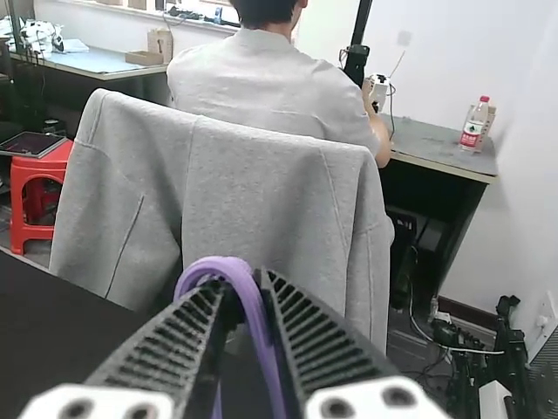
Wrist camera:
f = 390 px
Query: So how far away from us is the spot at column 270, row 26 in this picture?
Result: Maybe 68.3 centimetres.
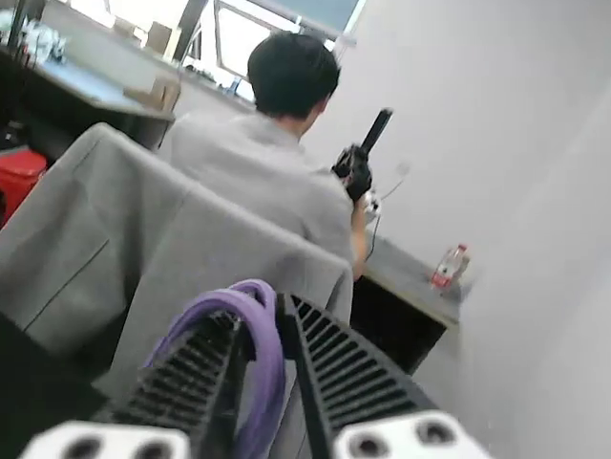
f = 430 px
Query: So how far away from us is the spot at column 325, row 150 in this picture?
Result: Maybe 181.3 centimetres.
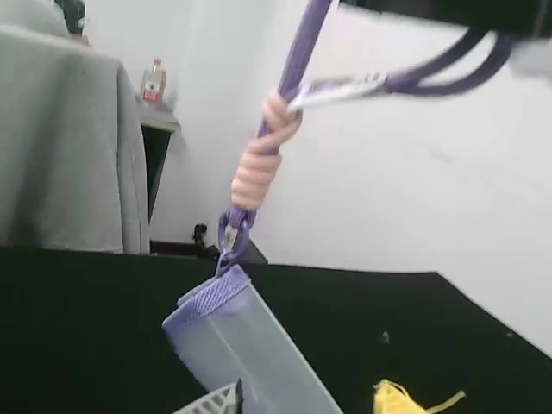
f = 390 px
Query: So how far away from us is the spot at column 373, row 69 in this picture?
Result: Maybe 88.1 centimetres.
